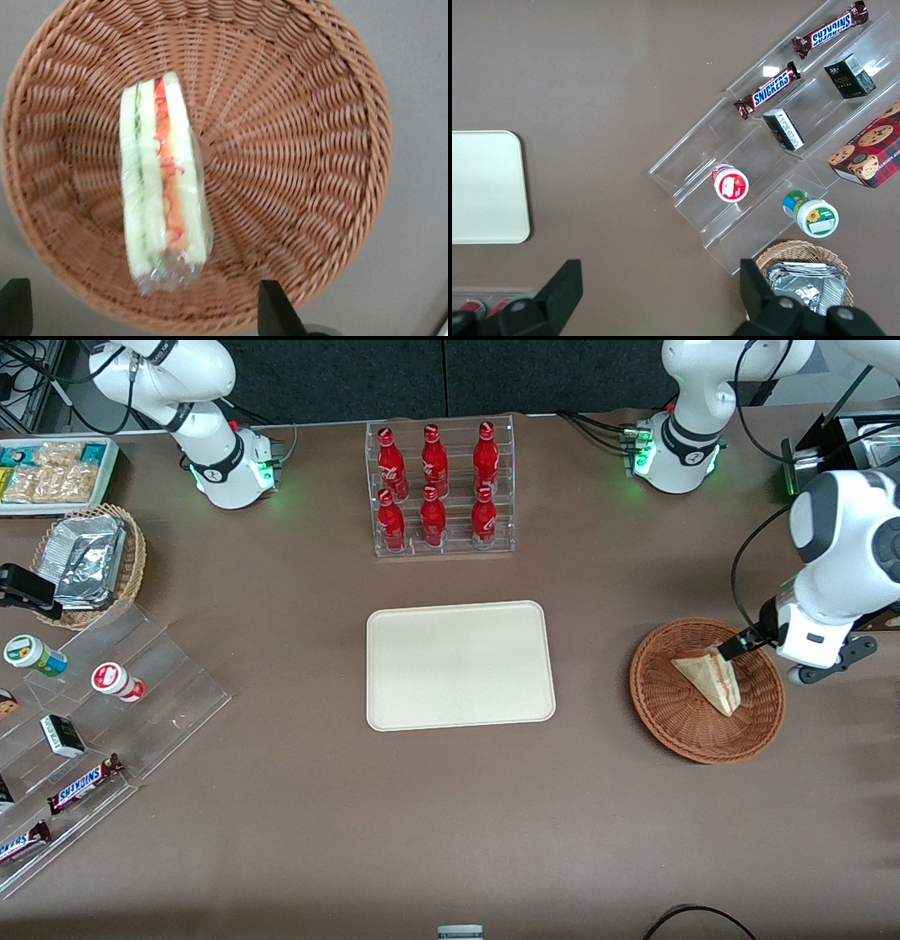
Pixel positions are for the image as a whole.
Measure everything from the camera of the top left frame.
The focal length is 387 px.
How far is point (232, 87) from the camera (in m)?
0.31
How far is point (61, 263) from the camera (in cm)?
31.5
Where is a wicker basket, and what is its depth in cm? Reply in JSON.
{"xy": [304, 117], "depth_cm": 31.7}
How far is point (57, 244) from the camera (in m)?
0.32
